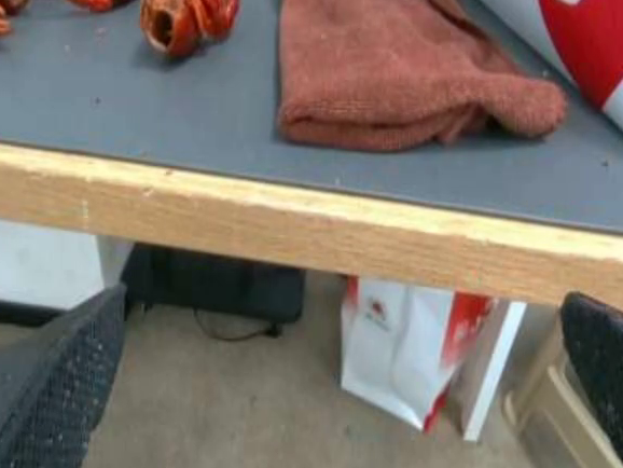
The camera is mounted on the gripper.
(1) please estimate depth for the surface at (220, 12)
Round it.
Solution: 0.30 m
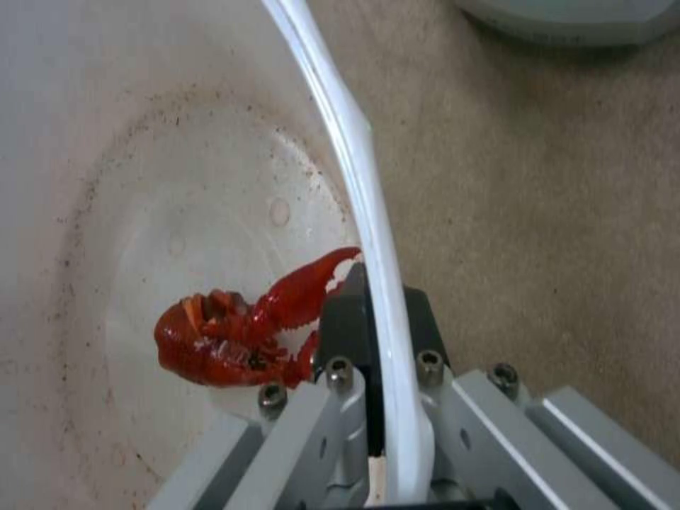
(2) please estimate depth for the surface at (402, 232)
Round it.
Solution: 0.74 m
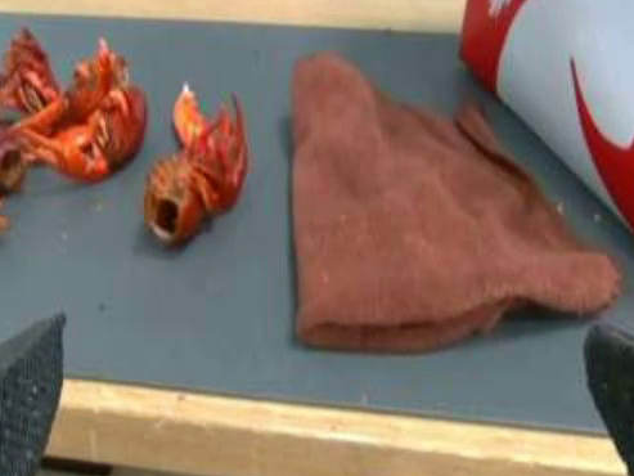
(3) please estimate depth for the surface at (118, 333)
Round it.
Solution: 0.25 m
